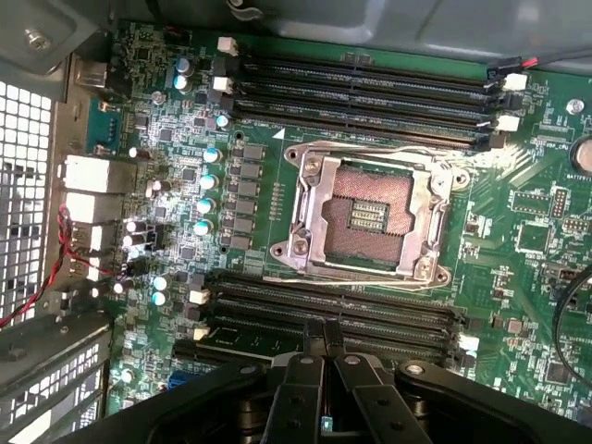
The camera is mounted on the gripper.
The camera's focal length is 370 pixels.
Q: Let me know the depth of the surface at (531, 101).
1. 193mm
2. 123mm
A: 1
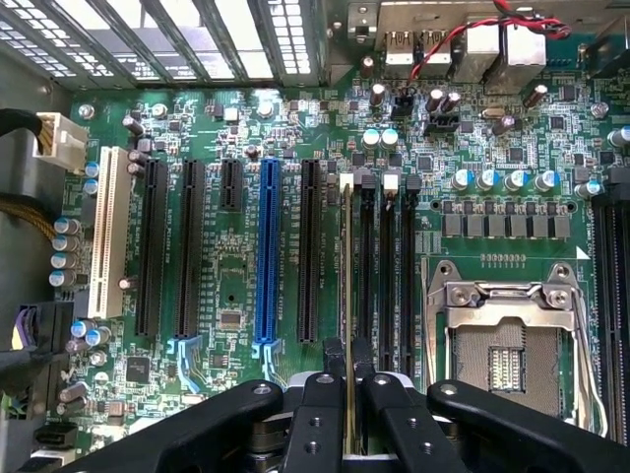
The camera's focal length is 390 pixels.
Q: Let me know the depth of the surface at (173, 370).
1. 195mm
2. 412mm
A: 1
